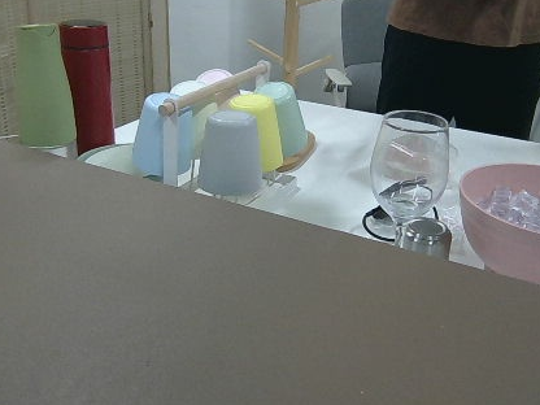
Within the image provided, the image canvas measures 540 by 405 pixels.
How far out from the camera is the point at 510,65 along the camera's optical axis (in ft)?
4.335

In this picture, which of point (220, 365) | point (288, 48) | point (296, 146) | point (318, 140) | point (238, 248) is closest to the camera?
point (220, 365)

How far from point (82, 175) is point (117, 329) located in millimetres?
269

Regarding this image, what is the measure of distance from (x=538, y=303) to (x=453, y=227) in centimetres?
29.7

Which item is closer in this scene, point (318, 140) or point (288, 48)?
point (288, 48)

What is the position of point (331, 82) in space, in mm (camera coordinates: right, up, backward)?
(201, 391, -1940)

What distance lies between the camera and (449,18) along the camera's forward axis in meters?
1.307

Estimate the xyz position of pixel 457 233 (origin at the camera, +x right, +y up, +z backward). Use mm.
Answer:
(233, -38, -751)

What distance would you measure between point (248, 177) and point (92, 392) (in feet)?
1.140

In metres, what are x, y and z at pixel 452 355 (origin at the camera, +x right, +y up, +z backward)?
(0.123, -0.103, -0.413)

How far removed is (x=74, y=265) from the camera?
19.49 inches

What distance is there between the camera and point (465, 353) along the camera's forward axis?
1.355 ft

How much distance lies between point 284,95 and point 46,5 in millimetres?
1058

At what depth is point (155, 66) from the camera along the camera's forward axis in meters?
2.011

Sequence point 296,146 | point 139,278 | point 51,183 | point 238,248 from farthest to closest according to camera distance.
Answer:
1. point 296,146
2. point 51,183
3. point 238,248
4. point 139,278

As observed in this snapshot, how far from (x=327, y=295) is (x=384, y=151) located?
0.172 meters

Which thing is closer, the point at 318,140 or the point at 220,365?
the point at 220,365

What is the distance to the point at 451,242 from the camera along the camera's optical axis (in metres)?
0.672

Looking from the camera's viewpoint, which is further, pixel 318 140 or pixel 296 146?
pixel 318 140

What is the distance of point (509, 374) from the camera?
39.6cm

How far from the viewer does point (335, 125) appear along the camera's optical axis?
1160 millimetres

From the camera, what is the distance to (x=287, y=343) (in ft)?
1.374

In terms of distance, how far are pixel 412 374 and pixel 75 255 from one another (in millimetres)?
285
